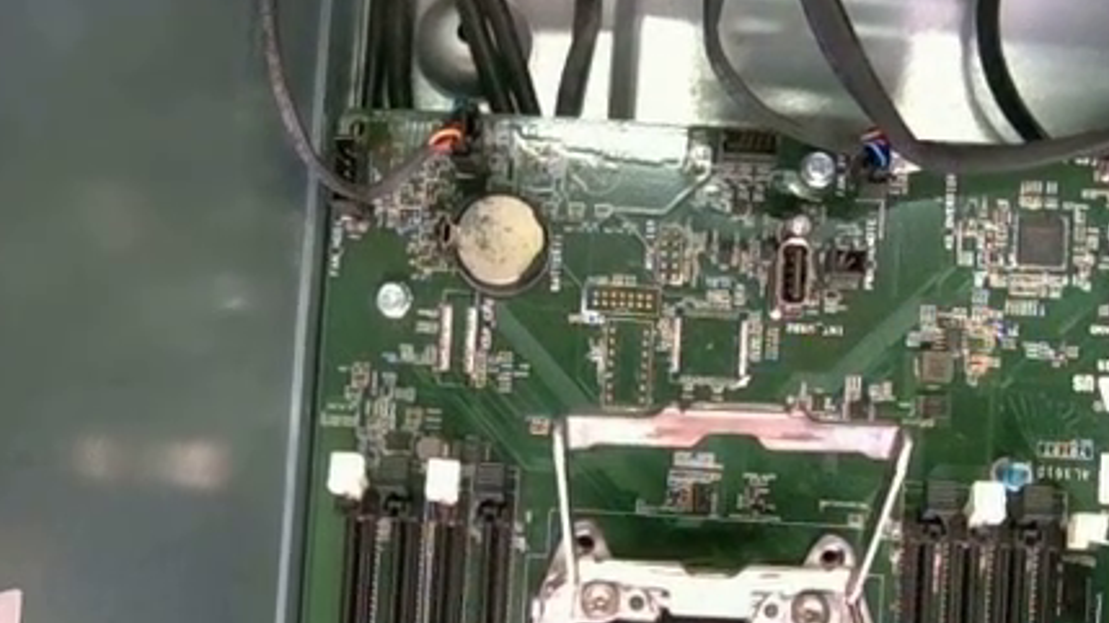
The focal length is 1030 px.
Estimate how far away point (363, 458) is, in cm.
21.6
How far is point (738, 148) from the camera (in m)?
0.229
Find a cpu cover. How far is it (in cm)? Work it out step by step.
Position in the image: (725, 422)
Endpoints: (567, 425), (895, 437)
Size in the image = √((895 - 567)² + (437 - 425)²) = 328 px
Actual size ≈ 7.4 cm
Distance from the camera = focal length · actual size / size in the image = 1030 · 7.4 / 328 = 23.2 cm
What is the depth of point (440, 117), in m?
0.234
